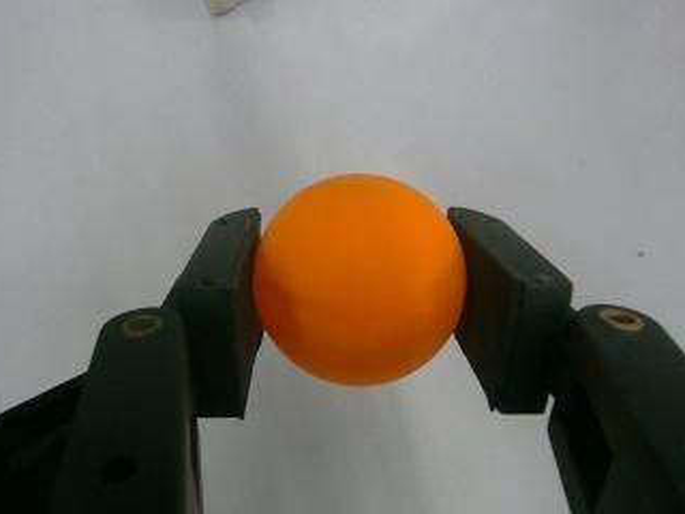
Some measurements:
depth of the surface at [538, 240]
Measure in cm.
~18.7 centimeters
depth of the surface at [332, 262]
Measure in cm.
~8.9 centimeters
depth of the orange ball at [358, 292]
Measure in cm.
~8.8 centimeters
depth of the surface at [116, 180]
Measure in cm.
~19.6 centimeters
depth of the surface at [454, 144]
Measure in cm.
~19.1 centimeters
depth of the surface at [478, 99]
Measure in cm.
~19.2 centimeters
